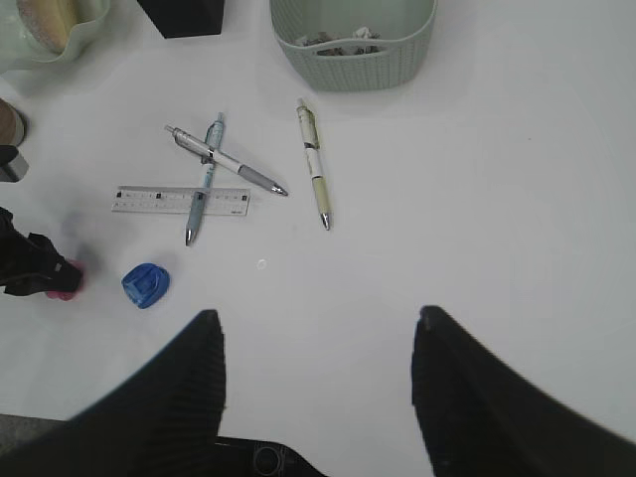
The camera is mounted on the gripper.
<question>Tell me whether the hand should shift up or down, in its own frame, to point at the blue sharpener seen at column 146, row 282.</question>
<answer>Shift down.</answer>
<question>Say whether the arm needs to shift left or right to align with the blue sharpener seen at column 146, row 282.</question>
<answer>Left, I think.</answer>
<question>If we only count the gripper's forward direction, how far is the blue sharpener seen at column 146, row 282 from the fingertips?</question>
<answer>The blue sharpener seen at column 146, row 282 is 0.315 m ahead.</answer>
